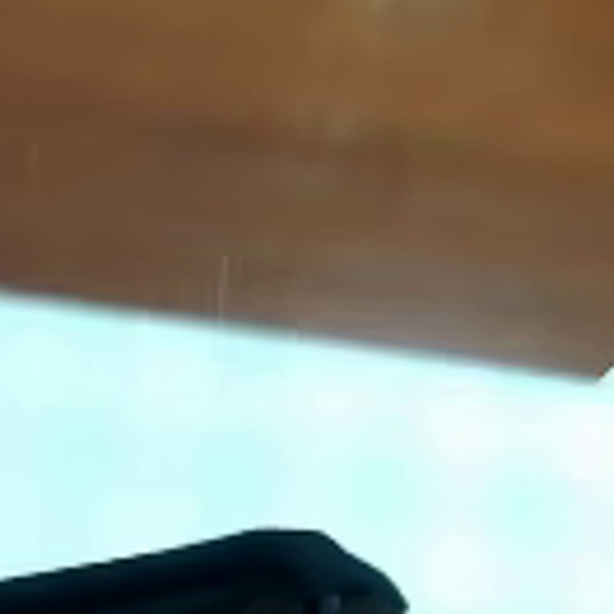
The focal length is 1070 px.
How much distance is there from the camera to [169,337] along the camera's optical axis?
0.560 m

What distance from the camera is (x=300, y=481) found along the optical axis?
0.538m

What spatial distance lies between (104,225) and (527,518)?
10.94 inches

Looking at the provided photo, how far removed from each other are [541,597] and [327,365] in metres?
0.165

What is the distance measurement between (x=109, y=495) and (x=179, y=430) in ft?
0.159

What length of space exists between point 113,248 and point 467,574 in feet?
0.839

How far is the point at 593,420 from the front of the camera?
0.591 m

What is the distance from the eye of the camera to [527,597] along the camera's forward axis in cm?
53.6

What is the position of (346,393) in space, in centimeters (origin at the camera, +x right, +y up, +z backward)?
(2.1, -4.6, -56.9)

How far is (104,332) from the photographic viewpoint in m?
0.555

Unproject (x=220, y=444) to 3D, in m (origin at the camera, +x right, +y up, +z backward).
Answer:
(-0.044, -0.070, -0.539)

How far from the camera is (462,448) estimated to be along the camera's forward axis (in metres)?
0.567

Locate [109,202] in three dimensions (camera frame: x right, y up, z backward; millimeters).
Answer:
(-109, 58, -595)

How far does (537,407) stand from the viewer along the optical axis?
58.8 cm

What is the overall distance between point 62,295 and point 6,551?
139 millimetres

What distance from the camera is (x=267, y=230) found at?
606mm

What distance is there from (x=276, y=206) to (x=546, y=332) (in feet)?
0.558

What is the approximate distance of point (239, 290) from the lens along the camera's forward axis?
0.586 m
